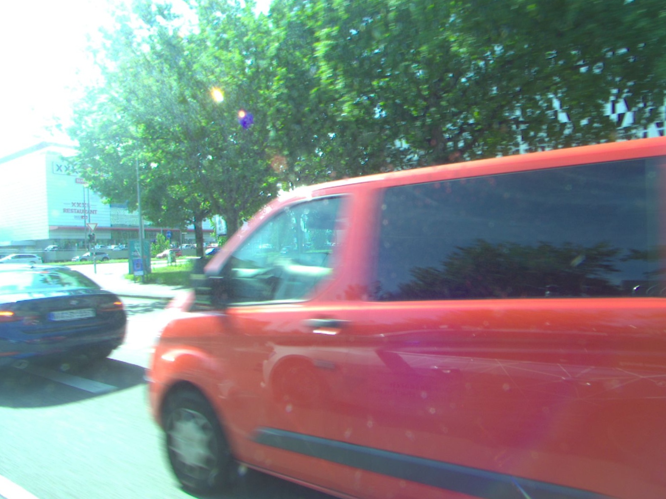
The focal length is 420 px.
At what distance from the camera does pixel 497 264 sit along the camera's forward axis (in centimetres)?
175

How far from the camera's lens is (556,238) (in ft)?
6.54

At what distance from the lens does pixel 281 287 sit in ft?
8.33

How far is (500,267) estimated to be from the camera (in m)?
1.78

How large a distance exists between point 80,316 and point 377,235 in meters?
4.92

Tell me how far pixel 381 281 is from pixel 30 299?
4.89 meters

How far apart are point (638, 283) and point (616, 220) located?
62 centimetres

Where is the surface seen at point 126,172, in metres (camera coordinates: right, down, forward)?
(-11.98, -4.31, 24.84)

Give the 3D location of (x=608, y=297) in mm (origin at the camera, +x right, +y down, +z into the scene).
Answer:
(1005, 168, 1468)

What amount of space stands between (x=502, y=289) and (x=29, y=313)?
17.7 ft

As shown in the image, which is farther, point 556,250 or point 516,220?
point 556,250

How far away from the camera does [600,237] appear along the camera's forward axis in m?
2.01

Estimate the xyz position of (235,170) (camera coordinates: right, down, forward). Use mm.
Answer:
(-4472, -3457, 19396)

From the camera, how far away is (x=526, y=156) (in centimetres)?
177

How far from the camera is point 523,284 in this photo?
168 centimetres

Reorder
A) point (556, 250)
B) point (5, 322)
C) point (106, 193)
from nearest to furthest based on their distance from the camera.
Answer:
1. point (556, 250)
2. point (5, 322)
3. point (106, 193)

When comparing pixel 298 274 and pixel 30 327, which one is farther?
pixel 30 327

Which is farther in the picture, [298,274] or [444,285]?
[298,274]

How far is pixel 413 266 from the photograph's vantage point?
2.03m

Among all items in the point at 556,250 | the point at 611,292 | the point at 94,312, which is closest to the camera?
the point at 611,292

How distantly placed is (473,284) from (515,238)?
1.14 feet

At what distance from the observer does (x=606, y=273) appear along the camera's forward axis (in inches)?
64.4

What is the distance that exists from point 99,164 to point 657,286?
31.0 m
